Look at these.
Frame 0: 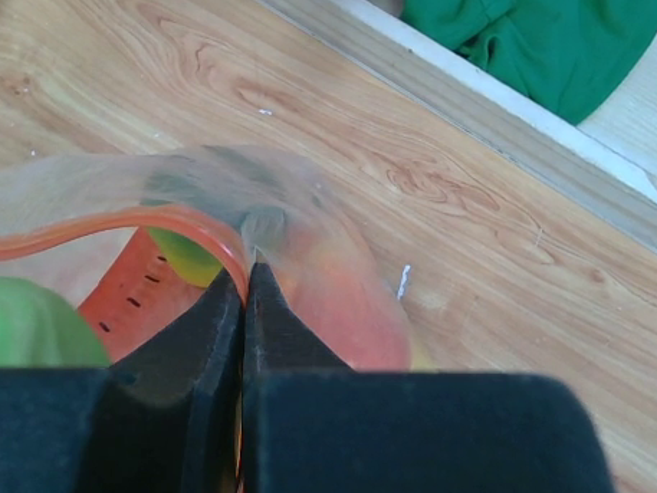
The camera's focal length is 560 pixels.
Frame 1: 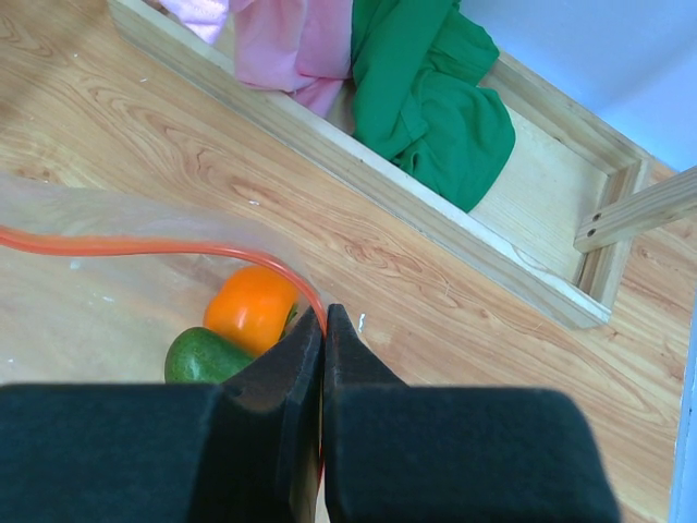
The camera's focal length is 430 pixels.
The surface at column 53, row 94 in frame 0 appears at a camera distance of 385 mm.
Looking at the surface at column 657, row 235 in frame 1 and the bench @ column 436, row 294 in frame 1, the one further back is the surface at column 657, row 235 in frame 1.
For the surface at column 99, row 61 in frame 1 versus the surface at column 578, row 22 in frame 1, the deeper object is the surface at column 578, row 22 in frame 1.
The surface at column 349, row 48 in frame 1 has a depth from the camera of 402 mm.
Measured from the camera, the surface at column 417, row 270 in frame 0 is 393 mm away.
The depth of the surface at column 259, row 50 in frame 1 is 319 mm.
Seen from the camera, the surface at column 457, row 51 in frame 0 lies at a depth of 396 mm.
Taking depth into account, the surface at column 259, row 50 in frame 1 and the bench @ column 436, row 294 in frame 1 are 274 mm apart.
